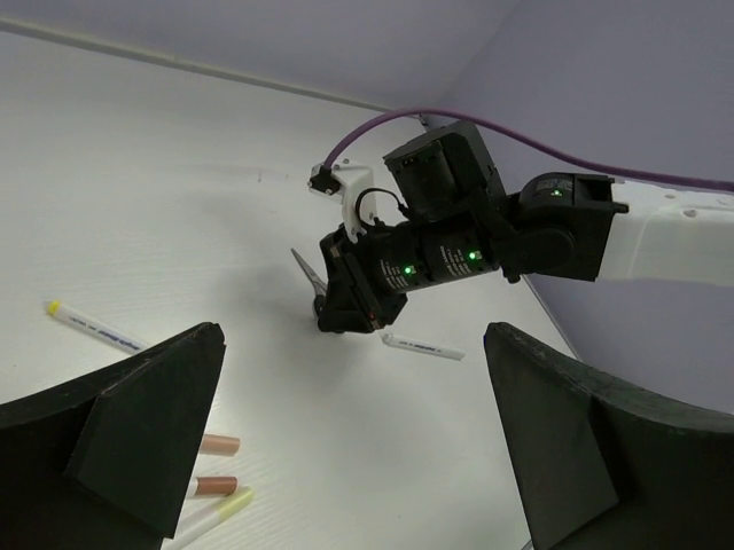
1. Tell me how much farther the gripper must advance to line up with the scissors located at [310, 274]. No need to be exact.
251 mm
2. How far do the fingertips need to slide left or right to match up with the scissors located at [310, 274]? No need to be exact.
62 mm to the left
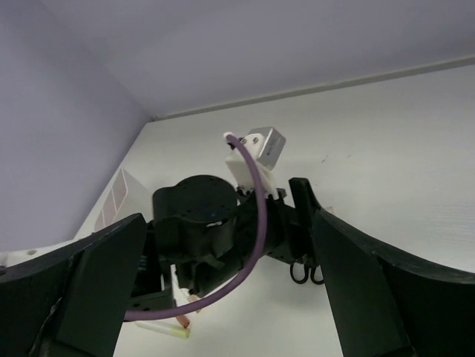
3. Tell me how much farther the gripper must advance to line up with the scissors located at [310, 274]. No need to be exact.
81 mm
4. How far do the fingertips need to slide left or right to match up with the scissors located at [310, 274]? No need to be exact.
106 mm to the right
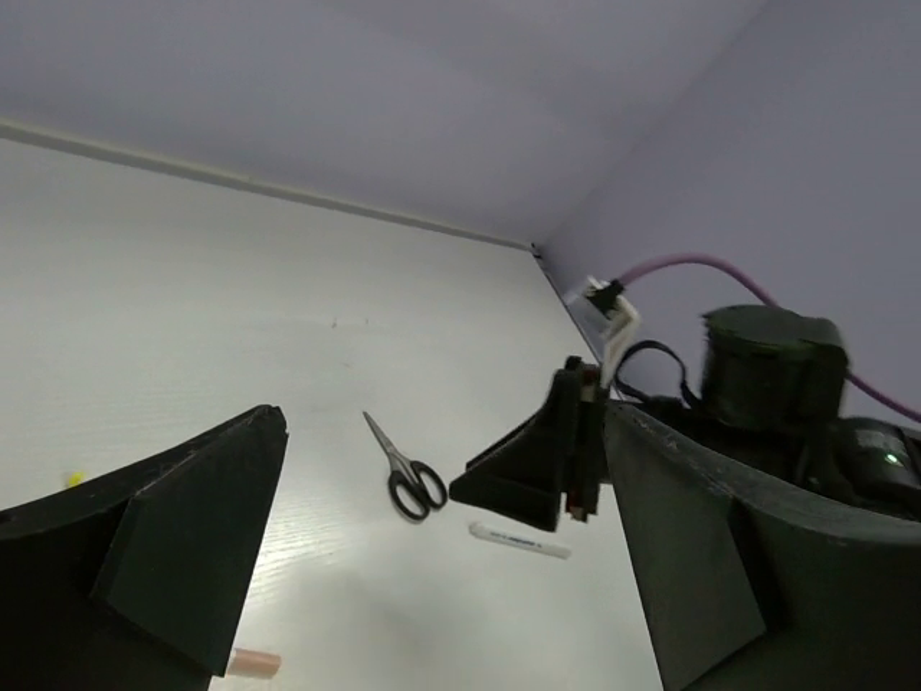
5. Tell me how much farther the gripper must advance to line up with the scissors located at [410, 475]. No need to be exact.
163 mm
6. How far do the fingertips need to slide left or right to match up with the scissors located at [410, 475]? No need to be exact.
44 mm to the left
